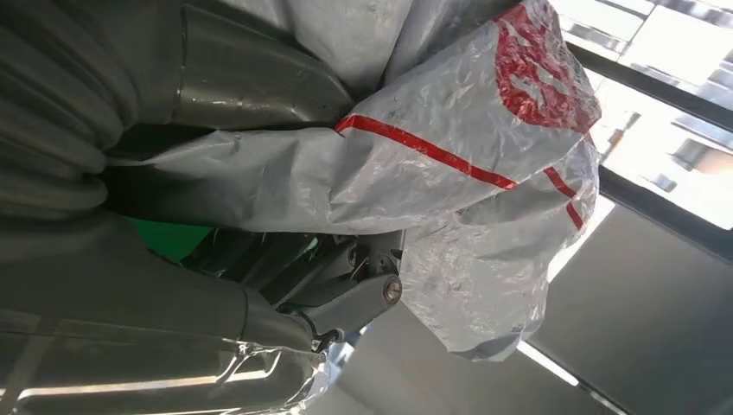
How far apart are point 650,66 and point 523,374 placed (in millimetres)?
1672

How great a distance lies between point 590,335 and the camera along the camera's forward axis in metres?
1.913

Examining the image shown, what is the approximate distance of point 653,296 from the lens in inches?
70.39

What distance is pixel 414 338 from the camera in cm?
210.0

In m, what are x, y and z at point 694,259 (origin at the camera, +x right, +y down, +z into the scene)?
(1.524, 0.219, 1.705)

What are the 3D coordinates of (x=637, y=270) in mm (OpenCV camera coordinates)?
(1338, 283, 1810)

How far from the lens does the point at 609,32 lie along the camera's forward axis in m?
1.873

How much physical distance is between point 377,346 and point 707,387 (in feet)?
5.231

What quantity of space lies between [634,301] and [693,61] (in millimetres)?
1159

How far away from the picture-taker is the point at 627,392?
6.120ft

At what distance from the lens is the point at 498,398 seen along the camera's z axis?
1.967m

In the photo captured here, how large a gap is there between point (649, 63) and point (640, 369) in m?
1.514

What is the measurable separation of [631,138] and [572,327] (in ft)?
3.340

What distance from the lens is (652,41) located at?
178.2cm

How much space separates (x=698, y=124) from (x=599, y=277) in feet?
2.769

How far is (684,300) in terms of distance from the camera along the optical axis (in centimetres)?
173.5

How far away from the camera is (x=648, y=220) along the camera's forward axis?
1773mm

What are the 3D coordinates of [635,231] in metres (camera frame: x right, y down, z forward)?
(1.321, 0.092, 1.800)
